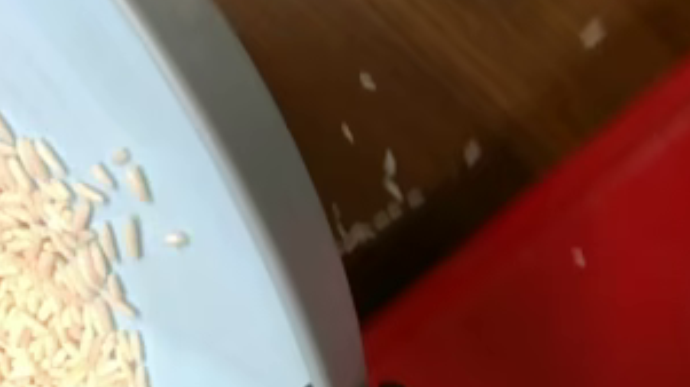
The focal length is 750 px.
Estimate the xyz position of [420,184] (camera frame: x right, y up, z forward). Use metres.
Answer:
(0.023, 0.003, 0.229)

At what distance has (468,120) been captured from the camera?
0.724ft

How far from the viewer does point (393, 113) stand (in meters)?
0.225

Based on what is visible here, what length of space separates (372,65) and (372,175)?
1.34 inches

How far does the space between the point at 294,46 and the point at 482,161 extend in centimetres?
6.7

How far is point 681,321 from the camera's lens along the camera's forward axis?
221mm

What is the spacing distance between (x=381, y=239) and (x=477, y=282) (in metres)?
0.033

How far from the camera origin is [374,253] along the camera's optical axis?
23.7 centimetres

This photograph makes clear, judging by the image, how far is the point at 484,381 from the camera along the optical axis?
239 mm

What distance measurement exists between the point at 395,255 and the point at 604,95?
0.080 metres

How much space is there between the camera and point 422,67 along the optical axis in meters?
0.219

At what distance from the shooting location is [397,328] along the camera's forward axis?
234 mm

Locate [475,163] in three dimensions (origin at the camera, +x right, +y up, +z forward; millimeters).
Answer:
(39, 9, 224)

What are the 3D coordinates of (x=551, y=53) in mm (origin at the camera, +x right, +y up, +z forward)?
(59, 40, 211)

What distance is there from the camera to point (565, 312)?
22.7 centimetres

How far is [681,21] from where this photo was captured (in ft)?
0.661

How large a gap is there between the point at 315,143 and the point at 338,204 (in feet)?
0.068

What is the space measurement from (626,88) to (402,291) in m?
0.092
